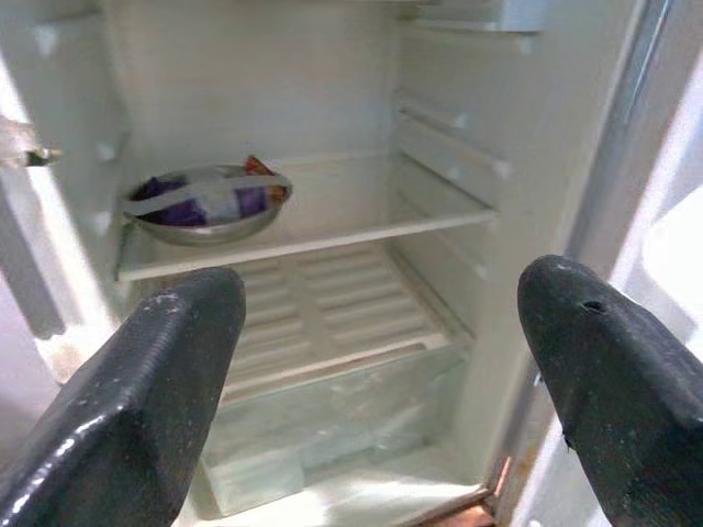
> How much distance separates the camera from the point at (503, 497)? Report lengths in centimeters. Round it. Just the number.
59
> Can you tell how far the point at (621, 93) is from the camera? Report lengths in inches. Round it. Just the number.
13
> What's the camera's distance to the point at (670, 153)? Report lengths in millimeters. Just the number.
301
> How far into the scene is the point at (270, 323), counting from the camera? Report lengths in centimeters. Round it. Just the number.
55
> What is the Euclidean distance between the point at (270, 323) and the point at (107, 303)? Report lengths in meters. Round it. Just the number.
0.23
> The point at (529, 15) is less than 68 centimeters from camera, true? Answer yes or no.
yes
